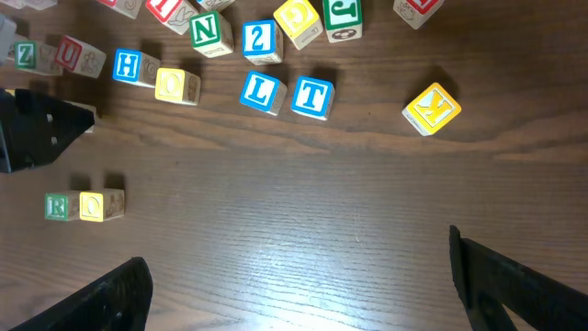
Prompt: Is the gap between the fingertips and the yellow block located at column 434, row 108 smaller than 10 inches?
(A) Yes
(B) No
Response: (A)

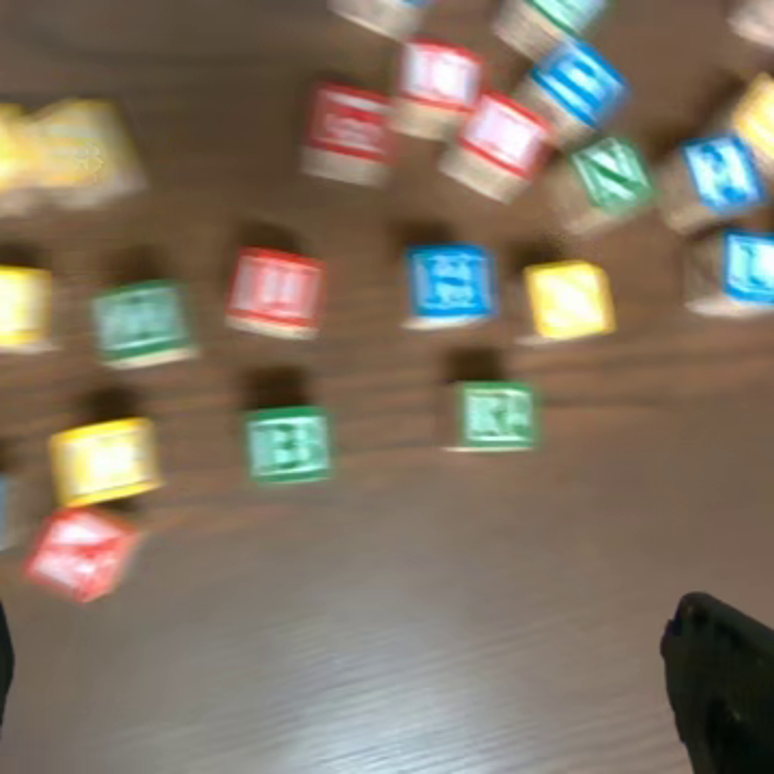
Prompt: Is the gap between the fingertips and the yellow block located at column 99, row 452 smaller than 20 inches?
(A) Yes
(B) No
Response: (A)

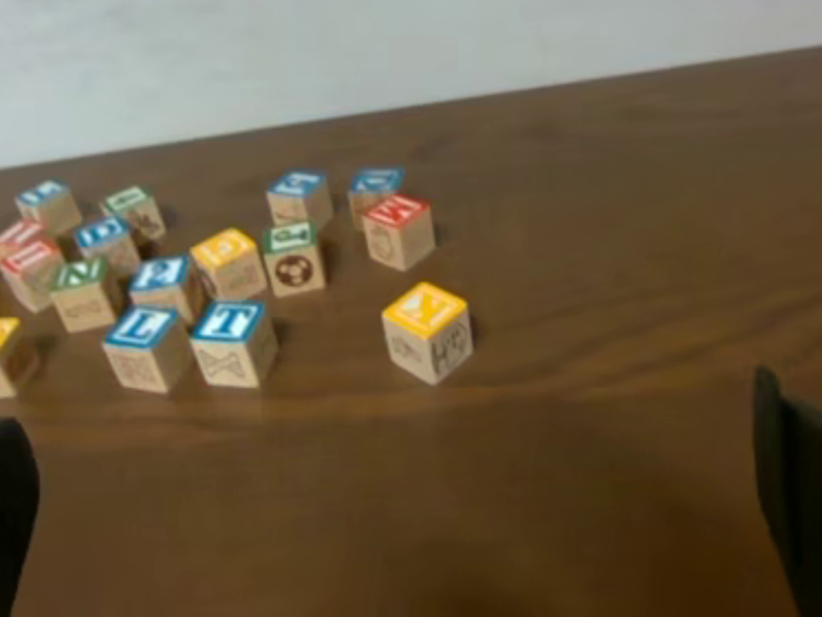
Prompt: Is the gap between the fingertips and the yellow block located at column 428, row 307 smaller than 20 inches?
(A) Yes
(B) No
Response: (A)

